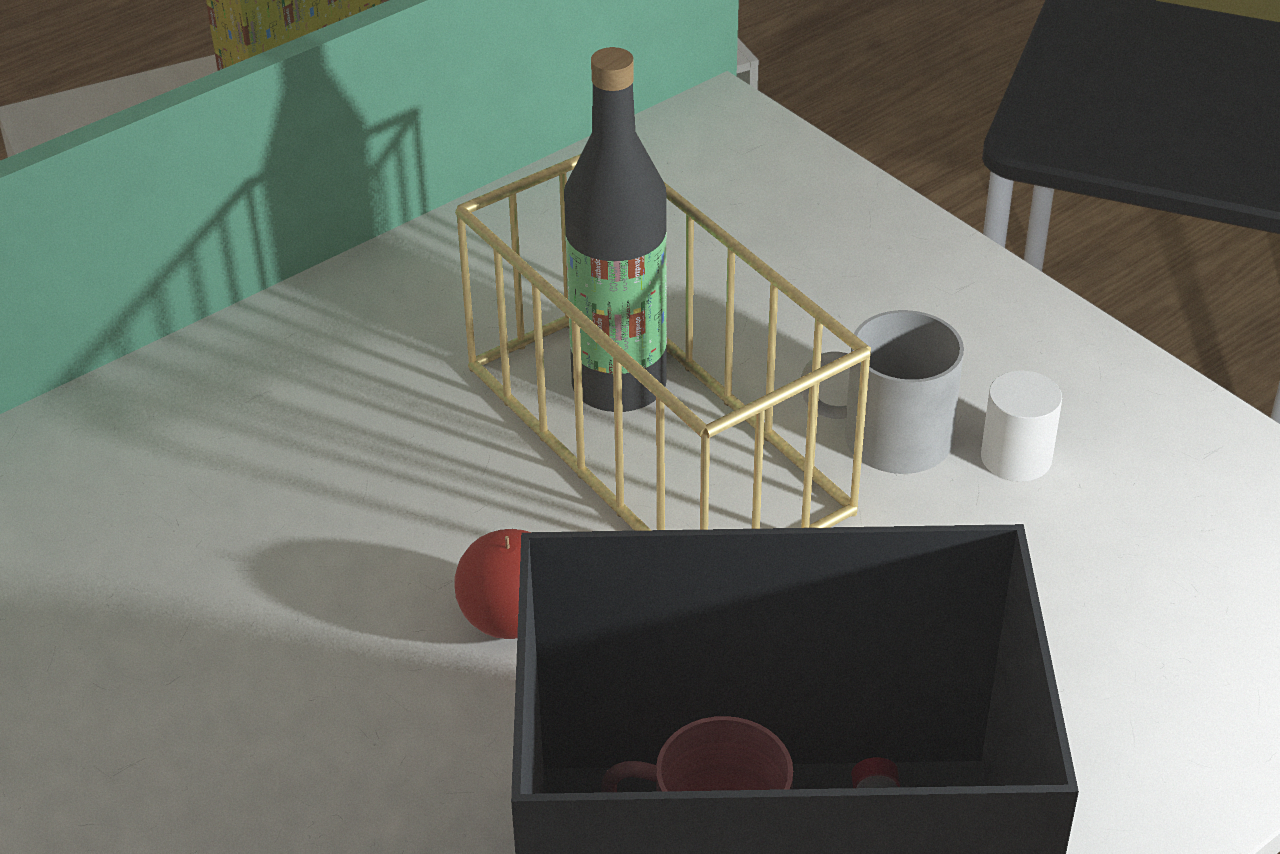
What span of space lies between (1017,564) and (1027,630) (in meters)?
0.047

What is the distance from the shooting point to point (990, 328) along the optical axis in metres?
1.761

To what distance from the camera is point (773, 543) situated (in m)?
1.285

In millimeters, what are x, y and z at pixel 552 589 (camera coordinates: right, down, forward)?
(-53, 99, 1309)

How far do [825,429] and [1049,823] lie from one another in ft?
1.854

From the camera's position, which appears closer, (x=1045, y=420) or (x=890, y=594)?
(x=890, y=594)

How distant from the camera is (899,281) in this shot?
180.8cm

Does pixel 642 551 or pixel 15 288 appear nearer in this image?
pixel 642 551

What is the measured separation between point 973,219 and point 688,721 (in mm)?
1928

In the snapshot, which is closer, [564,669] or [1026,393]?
[564,669]

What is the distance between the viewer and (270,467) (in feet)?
5.403

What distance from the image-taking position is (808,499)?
5.090 ft

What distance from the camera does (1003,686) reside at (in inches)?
52.58

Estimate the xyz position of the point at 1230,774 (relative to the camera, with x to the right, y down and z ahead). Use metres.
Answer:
(0.390, 0.230, 1.420)

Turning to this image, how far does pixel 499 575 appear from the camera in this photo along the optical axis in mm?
1468

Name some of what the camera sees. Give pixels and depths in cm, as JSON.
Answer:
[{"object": "mug", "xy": [902, 407], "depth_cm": 159.0}, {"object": "bottle", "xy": [617, 241], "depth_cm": 157.7}]

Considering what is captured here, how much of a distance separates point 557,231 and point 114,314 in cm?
38.6

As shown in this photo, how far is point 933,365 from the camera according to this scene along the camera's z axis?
165.5 cm
